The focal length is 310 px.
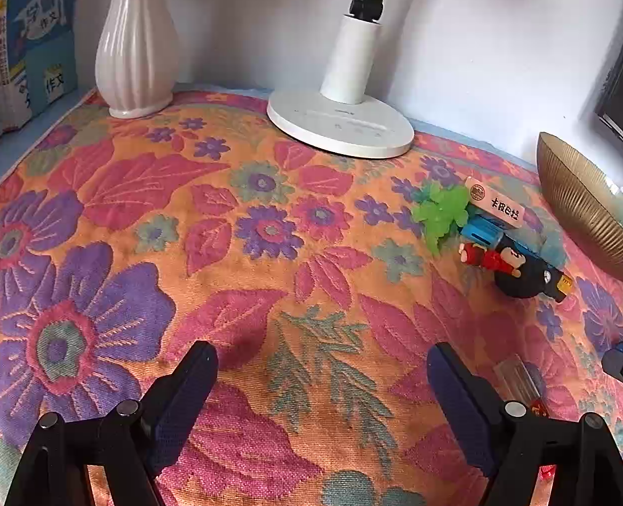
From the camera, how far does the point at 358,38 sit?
0.255 metres

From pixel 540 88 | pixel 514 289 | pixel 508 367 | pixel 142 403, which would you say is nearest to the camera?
pixel 142 403

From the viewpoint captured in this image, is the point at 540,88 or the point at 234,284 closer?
the point at 234,284

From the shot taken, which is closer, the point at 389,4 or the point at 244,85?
the point at 389,4

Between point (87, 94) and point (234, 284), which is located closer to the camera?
point (234, 284)

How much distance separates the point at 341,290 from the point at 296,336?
38 mm

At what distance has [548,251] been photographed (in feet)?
0.773

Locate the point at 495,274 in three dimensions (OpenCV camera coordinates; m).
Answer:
(0.128, 0.014, 0.186)

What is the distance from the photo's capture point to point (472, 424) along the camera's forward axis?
6.8 cm

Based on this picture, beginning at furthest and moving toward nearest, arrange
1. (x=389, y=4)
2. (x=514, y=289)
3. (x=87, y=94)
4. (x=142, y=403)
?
(x=389, y=4) → (x=87, y=94) → (x=514, y=289) → (x=142, y=403)

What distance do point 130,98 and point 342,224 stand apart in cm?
24.1

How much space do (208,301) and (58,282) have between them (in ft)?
0.287

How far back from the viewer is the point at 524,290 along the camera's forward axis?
0.562ft

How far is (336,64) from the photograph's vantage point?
11.18 inches

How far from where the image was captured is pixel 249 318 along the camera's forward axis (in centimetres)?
13.9

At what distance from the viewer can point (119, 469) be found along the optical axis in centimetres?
4.5

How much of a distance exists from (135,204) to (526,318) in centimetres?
27.2

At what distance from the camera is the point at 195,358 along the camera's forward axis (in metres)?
0.095

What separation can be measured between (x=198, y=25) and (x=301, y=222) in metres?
0.334

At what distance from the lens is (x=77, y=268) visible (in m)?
0.131

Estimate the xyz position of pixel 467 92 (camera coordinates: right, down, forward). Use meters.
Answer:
(0.227, -0.239, 0.368)

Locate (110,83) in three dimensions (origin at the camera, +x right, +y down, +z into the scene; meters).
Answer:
(-0.193, -0.163, 0.215)

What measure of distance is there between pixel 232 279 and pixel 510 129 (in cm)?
49.1
